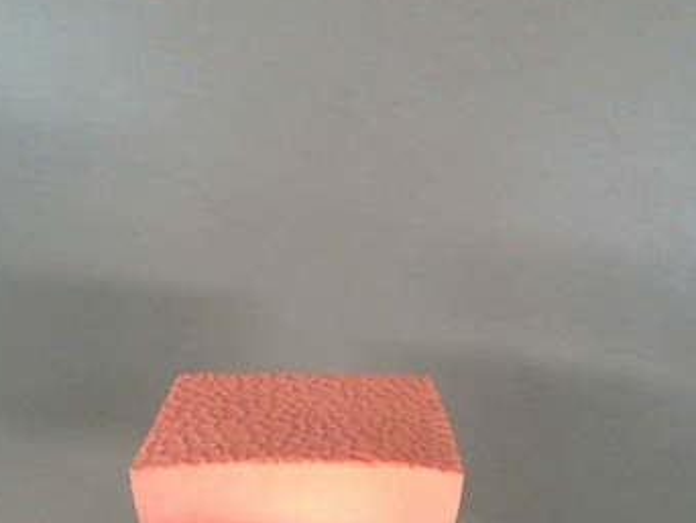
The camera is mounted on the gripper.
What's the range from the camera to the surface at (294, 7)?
approximately 313 mm

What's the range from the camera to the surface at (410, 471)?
approximately 131 mm

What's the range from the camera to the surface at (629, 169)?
approximately 317 mm

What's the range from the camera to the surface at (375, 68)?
approximately 315 mm

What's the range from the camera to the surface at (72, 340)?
approximately 329 mm

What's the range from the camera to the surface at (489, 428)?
approximately 330 mm

